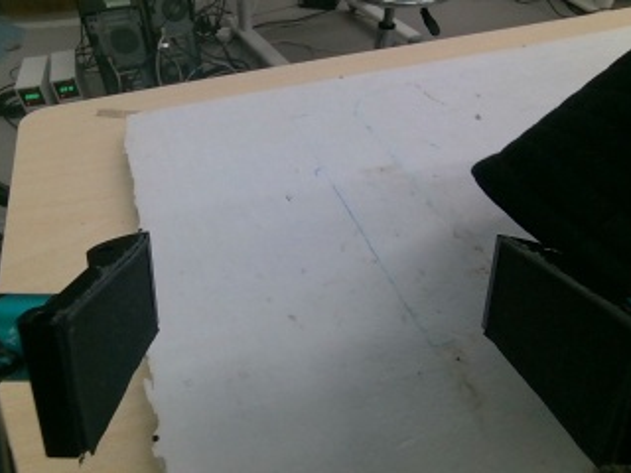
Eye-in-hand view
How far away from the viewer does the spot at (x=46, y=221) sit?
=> I'd say 0.291 m.
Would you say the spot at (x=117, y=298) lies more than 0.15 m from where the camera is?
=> No.
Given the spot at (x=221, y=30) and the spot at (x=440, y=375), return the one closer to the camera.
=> The spot at (x=440, y=375) is closest.
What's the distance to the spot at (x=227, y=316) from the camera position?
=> Depth: 0.230 m.
